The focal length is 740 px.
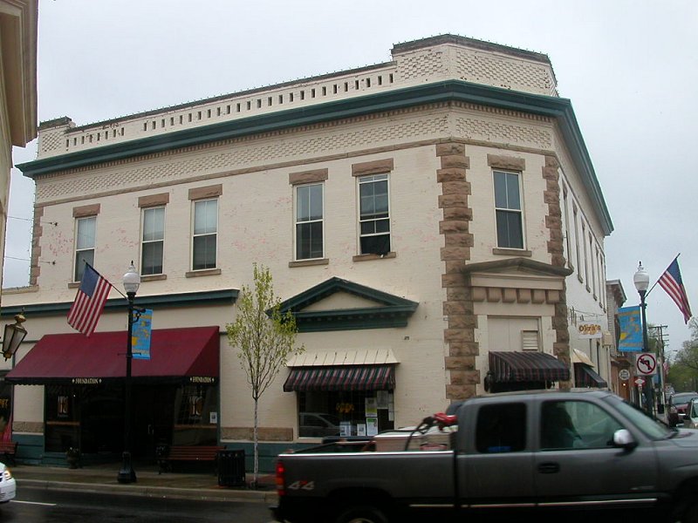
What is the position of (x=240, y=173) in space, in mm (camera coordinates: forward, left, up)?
(20547, 3024, 2465)

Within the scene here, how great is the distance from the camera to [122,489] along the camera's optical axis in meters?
16.8

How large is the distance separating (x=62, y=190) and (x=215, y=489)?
475 inches

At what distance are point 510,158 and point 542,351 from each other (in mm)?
4871

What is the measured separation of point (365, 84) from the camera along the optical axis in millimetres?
19234

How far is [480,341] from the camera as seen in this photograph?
1734cm

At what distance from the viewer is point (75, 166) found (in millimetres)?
23094

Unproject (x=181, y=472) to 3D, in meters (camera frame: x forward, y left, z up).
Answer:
(19.47, 4.43, -5.58)

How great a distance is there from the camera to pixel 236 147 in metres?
20.7

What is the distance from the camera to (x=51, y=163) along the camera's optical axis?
23438mm

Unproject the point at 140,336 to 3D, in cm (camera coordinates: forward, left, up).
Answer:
(1834, 519, -185)

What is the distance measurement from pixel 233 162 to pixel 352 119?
3.75m

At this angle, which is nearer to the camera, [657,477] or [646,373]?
[657,477]

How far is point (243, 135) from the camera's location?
20.5 meters

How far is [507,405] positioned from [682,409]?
146 ft

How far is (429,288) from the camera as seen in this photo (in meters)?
17.7

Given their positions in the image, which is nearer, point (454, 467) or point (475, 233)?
point (454, 467)

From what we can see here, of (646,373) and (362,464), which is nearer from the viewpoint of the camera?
(362,464)

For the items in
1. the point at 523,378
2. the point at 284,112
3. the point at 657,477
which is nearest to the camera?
the point at 657,477

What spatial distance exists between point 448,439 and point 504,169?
38.2 feet

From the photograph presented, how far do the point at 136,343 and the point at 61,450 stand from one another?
5968 mm

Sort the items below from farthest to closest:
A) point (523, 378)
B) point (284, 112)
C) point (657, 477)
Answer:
1. point (284, 112)
2. point (523, 378)
3. point (657, 477)

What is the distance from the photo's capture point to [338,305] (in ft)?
60.6
